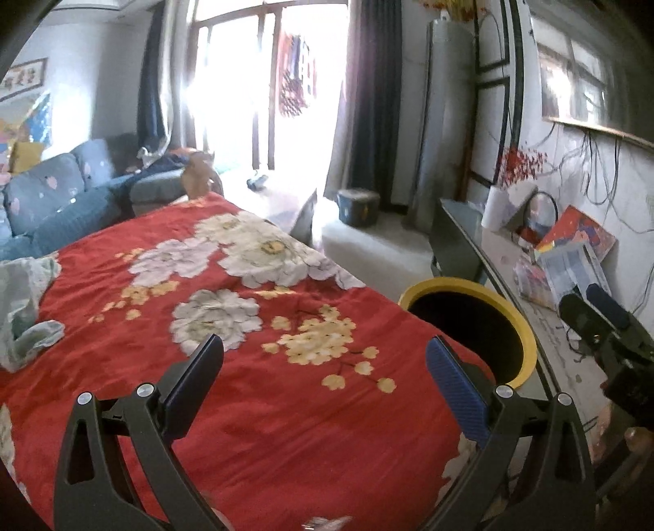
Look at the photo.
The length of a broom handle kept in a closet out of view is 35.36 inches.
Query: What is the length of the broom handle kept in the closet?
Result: The broom handle is 35.36 inches long.
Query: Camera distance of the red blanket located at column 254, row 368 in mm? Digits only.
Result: 215
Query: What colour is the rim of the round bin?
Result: Yellow
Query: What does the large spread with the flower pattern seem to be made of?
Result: It seems to be made of fabric.
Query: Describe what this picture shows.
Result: A living space with a floral cloth spread in the foreground, a sofa and bright glass doors behind it, a bin and a cluttered cabinet under a wall-mounted screen to the right, and gripper jaws at the bottom edge.
